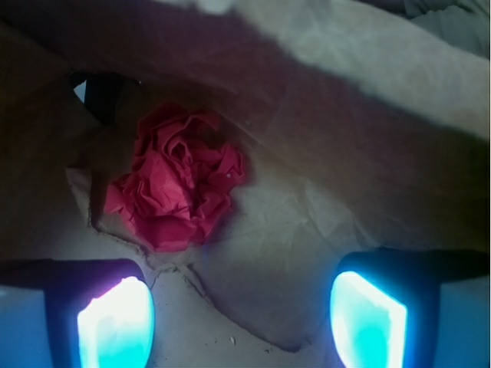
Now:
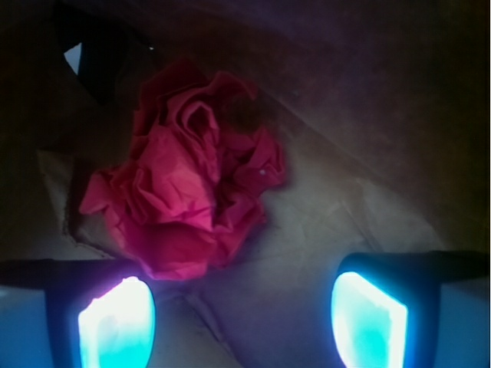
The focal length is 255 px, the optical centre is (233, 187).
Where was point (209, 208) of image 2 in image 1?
[187, 207]
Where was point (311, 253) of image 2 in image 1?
[268, 232]
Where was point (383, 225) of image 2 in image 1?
[320, 210]
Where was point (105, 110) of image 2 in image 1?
[108, 130]
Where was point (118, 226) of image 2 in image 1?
[130, 220]
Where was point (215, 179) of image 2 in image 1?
[192, 187]
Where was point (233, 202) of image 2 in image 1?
[205, 200]
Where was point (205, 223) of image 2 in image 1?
[186, 216]
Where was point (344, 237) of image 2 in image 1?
[293, 219]
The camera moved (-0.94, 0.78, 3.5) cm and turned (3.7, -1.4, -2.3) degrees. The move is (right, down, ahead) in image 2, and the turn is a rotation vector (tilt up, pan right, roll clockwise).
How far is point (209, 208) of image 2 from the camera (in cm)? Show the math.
Same point in image 1: (187, 207)
Lens distortion: small
Corrected for the turn = (187, 207) rotated by (-3.7, 1.4, 2.3) degrees = (192, 222)
Parallax in x = 192 − 209 = -17 px
Pixels from centre = 192 − 233 = -41 px
Depth = (focal length × move right − pixels from centre × move ahead) / parallax = (255 × (-0.94) − (-41) × 3.5) / (-17) = (-239.7 − (-143.5)) / (-17) = -96.2 / (-17) = 5.7 cm
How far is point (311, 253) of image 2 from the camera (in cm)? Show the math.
Same point in image 1: (268, 232)
Lens distortion: small
Corrected for the turn = (268, 232) rotated by (-3.7, 1.4, 2.3) degrees = (273, 251)
Parallax in x = 273 − 311 = -38 px
Pixels from centre = 273 − 233 = 40 px
Depth = (focal length × move right − pixels from centre × move ahead) / parallax = (255 × (-0.94) − 40 × 3.5) / (-38) = (-239.7 − 140) / (-38) = -379.7 / (-38) = 10.0 cm
